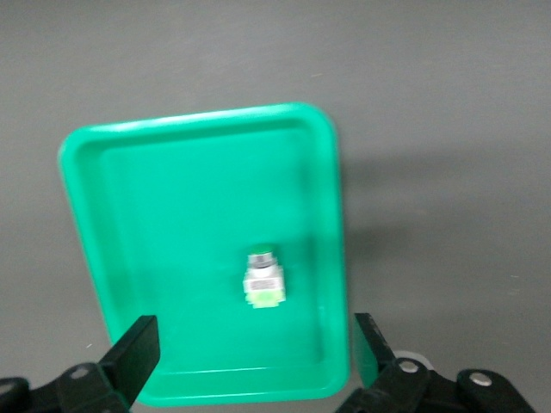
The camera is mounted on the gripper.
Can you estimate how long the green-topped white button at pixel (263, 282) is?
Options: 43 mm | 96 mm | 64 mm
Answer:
64 mm
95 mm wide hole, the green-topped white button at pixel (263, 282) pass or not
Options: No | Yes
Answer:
Yes
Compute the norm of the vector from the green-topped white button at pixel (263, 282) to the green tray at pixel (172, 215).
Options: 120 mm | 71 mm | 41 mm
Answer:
120 mm
